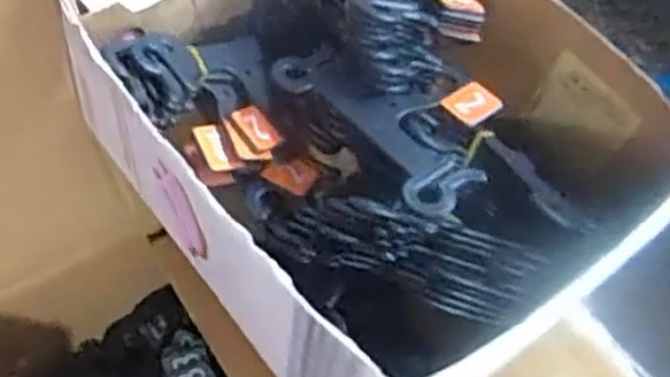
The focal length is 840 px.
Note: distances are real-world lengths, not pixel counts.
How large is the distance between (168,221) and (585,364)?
19.7 cm

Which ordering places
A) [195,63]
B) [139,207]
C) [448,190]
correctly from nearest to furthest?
[448,190] → [195,63] → [139,207]

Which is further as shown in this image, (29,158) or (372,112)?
(29,158)

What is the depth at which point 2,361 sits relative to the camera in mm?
437

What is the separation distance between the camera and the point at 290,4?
42.9cm

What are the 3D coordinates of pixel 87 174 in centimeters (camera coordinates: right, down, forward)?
(-12.4, -0.7, 41.8)

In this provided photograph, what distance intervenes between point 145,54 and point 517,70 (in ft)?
0.586

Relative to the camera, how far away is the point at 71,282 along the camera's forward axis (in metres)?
0.429

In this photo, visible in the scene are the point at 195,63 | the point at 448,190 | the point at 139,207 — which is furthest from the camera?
the point at 139,207

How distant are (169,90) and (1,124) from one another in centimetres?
10.3

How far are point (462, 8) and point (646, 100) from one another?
0.301 ft

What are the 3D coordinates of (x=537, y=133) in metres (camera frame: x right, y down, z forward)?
(0.098, -0.027, 0.414)

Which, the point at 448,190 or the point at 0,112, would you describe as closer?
the point at 448,190

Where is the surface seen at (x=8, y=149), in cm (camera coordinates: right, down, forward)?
(-16.0, -1.9, 40.6)

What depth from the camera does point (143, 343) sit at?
0.463m

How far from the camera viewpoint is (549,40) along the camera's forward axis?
1.284ft

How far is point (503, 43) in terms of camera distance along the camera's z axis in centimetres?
41.1

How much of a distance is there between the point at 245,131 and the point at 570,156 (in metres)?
0.151

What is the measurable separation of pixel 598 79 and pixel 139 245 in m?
0.246

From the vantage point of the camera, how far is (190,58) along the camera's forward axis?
1.245 feet

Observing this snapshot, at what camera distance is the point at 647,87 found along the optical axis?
14.17 inches

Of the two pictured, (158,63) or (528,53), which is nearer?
(158,63)

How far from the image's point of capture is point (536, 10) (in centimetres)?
38.9
